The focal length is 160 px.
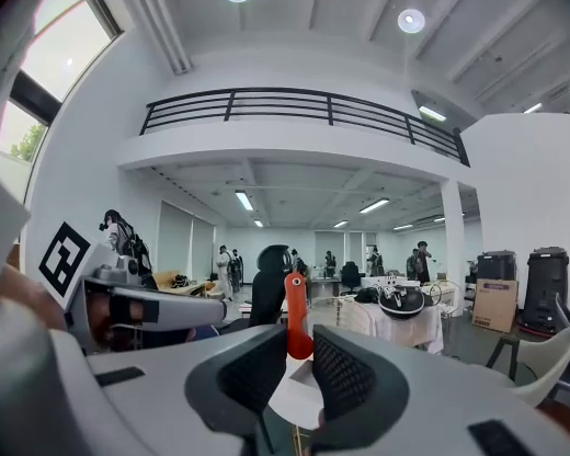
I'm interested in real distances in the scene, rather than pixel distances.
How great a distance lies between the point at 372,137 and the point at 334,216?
2933mm

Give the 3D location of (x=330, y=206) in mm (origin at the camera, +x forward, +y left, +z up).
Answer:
(4462, -1247, 606)

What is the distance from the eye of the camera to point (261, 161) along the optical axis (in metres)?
2.72

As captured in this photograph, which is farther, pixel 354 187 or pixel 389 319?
pixel 354 187

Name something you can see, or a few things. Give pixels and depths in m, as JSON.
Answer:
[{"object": "knife", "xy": [295, 303], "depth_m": 0.108}]

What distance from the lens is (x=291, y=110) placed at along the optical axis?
7.481 ft

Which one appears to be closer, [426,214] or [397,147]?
[397,147]

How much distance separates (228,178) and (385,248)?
501.8cm

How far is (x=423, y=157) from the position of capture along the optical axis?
6.750 feet

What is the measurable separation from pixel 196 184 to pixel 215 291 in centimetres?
282.1

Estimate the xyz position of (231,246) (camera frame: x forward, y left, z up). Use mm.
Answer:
(5021, 1646, -540)

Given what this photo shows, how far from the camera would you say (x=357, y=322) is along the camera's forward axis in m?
1.08

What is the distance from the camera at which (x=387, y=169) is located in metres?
2.15

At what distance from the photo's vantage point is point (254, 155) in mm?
2075

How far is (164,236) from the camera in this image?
11.009ft

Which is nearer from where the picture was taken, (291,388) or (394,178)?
(291,388)

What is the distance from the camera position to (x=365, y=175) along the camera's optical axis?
260.2 cm

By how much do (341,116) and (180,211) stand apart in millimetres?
4113
